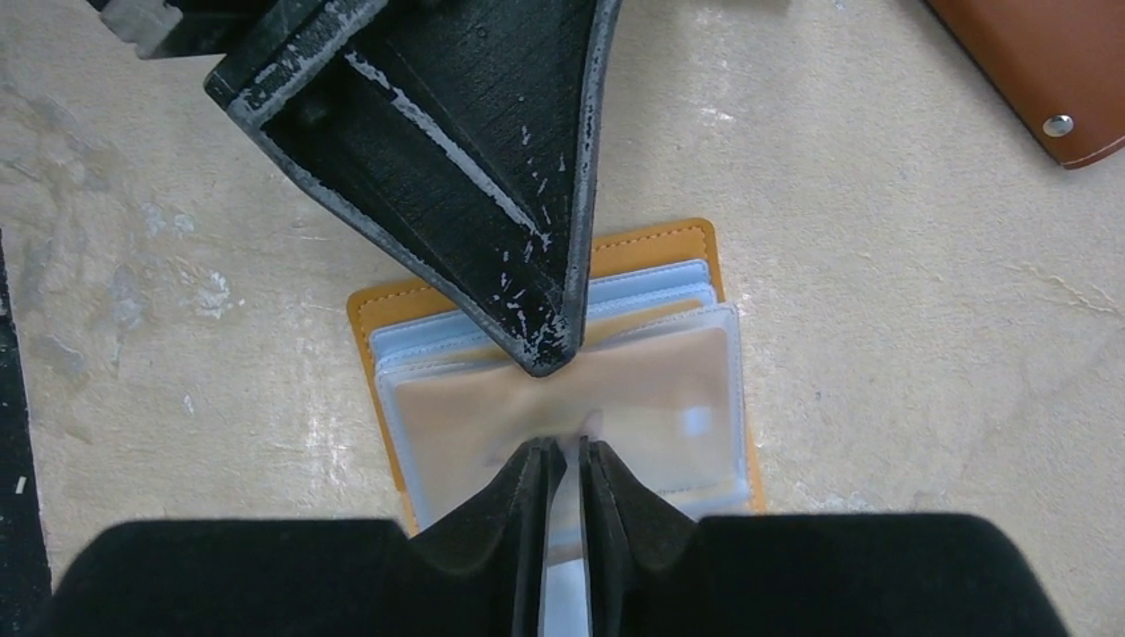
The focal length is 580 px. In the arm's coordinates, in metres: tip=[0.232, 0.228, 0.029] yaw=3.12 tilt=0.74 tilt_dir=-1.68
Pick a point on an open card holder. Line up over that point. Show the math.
Open card holder: pixel (365, 313)
Where the gripper would land: (559, 454)
Gap right in the picture ≈ -0.054 m
Gap up in the picture ≈ 0.039 m
Picture right, in the arm's axes = (cos(yaw), sin(yaw)) = (cos(3.12), sin(3.12)) = (-1.000, 0.022)
Picture up, in the arm's axes = (-sin(yaw), cos(yaw)) = (-0.022, -1.000)
Move = gap right × picture right + gap up × picture up = -0.054 × (-1.000, 0.022) + 0.039 × (-0.022, -1.000) = (0.053, -0.040) m
Goal = tip + move = (0.232, 0.228) + (0.053, -0.040) = (0.285, 0.188) m
Distance to move = √(0.053² + (-0.040)²) = 0.066 m
Already lined up (within 0.02 m)? 0.066 ≥ 0.02, so no
